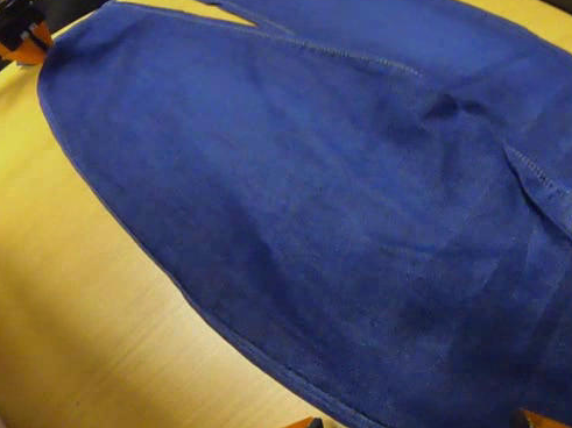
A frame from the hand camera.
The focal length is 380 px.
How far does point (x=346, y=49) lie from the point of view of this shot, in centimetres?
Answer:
The camera is 27.9 centimetres from point (x=346, y=49).
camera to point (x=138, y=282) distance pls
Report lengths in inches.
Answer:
Around 8.3 inches.
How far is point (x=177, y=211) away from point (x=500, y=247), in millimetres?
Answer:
They're about 183 millimetres apart.
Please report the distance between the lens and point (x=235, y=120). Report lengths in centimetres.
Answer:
Approximately 24.9 centimetres.
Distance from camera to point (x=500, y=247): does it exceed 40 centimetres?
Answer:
no
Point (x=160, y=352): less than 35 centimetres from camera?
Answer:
yes
